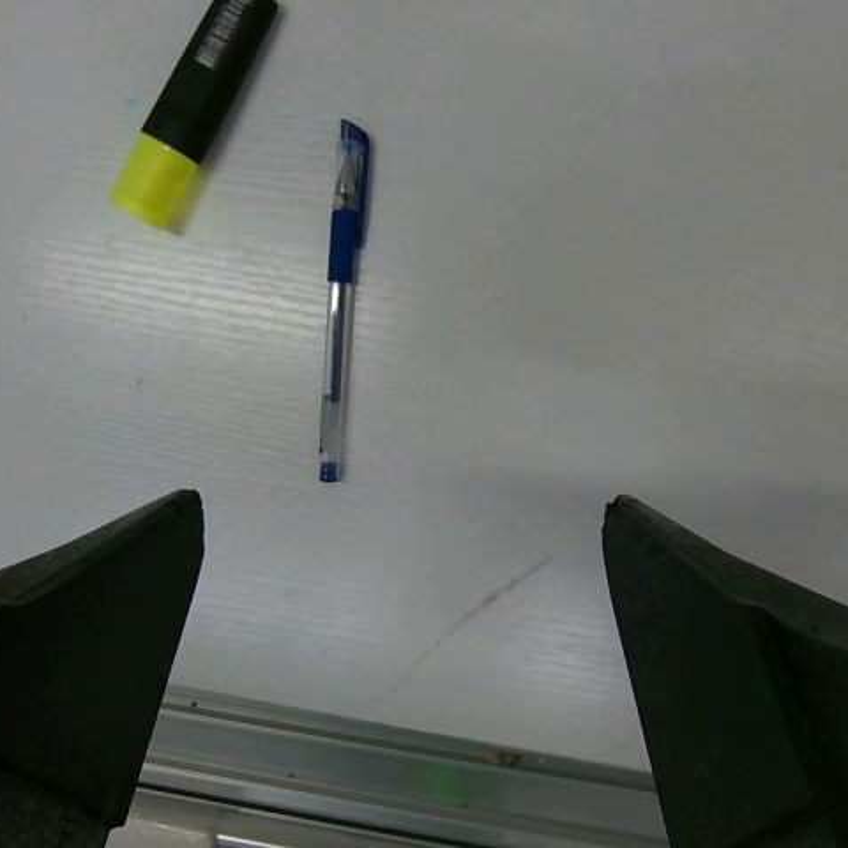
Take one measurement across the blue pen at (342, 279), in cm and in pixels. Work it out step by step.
Real size ≈ 14.6 cm
Edges: (324, 481), (357, 127)
Size in pixels = √((357 − 324)² + (481 − 127)²) = 356 px
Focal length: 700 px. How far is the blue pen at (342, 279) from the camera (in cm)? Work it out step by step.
Distance = focal length × real size ÷ size in pixels = 700 × 14.6 ÷ 356 = 28.7 cm
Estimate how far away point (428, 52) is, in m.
0.28
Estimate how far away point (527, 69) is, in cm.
27.7
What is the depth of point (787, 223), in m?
0.27
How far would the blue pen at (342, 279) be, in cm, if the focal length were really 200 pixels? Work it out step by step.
Distance = focal length × real size ÷ size in pixels = 200 × 14.6 ÷ 356 = 8.2 cm
